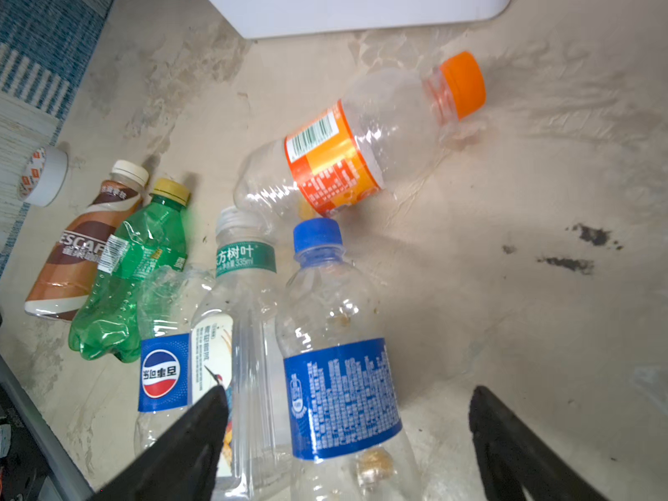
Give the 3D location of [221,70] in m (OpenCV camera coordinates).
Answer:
(-0.126, -0.191, 0.326)

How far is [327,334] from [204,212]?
0.210 meters

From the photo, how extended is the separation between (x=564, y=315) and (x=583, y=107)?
0.362 feet

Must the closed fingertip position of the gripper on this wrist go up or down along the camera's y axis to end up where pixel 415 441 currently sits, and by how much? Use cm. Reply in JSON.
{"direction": "down", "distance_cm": 5.2}

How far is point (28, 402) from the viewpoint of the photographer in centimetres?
37.5

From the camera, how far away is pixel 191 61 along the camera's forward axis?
360 mm

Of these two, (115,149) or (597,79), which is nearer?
(597,79)

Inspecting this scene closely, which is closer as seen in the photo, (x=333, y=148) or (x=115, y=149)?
(x=333, y=148)

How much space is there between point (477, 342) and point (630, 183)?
109 millimetres

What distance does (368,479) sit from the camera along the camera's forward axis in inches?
4.82

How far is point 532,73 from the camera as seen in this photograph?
167 mm

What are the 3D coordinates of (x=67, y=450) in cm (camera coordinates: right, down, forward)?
(-27.5, 19.5, 31.2)

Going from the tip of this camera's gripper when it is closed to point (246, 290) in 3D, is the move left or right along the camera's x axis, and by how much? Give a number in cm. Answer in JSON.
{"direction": "left", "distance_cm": 5.7}

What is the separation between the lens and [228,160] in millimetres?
287

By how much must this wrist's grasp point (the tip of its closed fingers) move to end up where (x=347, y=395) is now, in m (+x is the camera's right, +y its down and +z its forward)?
(0.002, 0.011, 0.031)

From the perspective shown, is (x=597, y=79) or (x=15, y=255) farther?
(x=15, y=255)

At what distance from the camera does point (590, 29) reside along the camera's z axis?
0.156 metres

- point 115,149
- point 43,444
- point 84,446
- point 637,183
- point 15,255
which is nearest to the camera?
point 637,183

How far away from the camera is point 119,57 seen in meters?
0.468

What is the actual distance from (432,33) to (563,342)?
0.212m

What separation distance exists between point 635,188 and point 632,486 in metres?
0.128

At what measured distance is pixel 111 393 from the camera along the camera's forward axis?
0.297m

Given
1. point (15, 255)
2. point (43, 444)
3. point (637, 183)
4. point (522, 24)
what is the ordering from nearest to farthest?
point (637, 183) < point (522, 24) < point (43, 444) < point (15, 255)

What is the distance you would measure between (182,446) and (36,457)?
41.4 cm

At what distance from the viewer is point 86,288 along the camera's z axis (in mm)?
283

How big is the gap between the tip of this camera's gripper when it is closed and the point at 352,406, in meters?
0.033

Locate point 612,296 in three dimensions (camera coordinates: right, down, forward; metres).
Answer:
(0.136, 0.021, 0.130)
